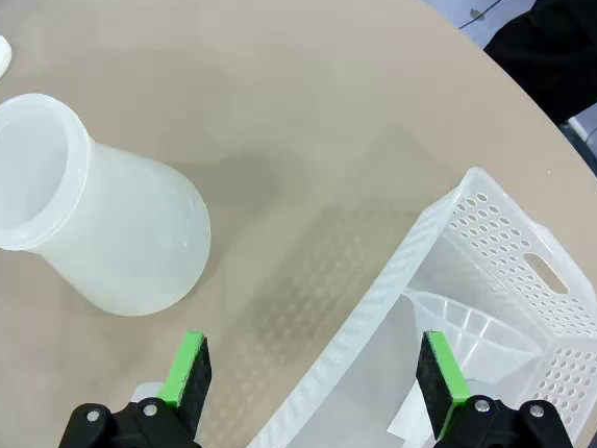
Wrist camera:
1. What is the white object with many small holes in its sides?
A plastic basket
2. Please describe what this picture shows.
A gripper with two fingers is positioned above a beige table holding a frosted, translucent vessel and a white perforated basket with a translucent plastic item inside.
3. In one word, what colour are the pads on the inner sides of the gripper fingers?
Green
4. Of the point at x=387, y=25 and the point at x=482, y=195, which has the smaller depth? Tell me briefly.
Looks like the point at x=482, y=195.
